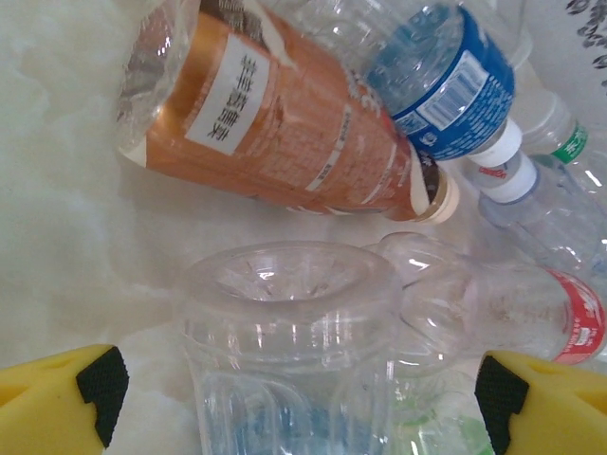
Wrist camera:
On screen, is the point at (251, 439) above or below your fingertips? below
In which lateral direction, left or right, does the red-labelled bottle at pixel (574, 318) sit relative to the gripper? right
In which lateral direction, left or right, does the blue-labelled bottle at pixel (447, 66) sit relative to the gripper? right
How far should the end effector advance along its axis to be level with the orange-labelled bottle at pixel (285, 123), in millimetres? approx. 37 millimetres
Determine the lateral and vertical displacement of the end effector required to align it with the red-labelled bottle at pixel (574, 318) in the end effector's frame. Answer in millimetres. right: 144 millimetres and down: 54 millimetres
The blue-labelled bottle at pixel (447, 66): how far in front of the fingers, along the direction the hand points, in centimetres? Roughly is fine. approx. 10 centimetres
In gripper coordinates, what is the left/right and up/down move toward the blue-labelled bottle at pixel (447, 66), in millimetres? right: 61 millimetres and up: 66 millimetres
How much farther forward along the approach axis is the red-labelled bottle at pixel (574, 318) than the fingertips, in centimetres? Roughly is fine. approx. 9 centimetres
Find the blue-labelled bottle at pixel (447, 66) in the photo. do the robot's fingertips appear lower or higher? lower
